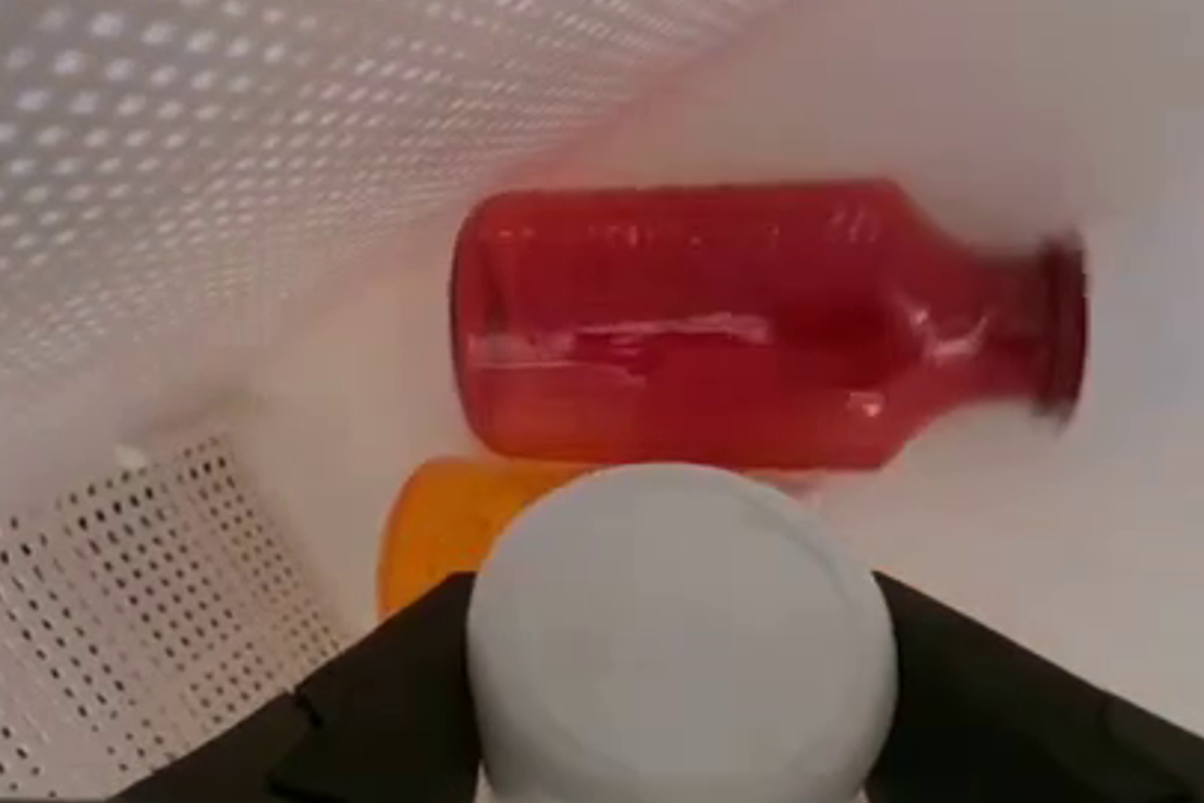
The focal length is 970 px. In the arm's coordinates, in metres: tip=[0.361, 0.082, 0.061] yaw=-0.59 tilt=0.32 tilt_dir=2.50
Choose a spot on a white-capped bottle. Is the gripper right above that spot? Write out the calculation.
White-capped bottle: at (682, 658)
Spot straight below the gripper: (638, 628)
Error right in the image ≈ 0.009 m
Error up in the image ≈ 0.010 m, after correcting for the viewing angle (in raw pixels, the point is below the landing spot)
Image right, in the arm's axes = (cos(yaw), sin(yaw)) = (cos(-0.59), sin(-0.59)) = (0.831, -0.556)
Image up, in the arm's axes = (-sin(yaw), cos(yaw)) = (0.556, 0.831)
Move = error right × image right + error up × image up = 0.009 × (0.831, -0.556) + 0.010 × (0.556, 0.831) = (0.013, 0.003) m
New position = tip + move = (0.361, 0.082) + (0.013, 0.003) = (0.374, 0.085) m
Length of the move = √(0.013² + 0.003²) = 0.013 m
Lined up (within 0.02 m)? 0.013 < 0.02, so yes
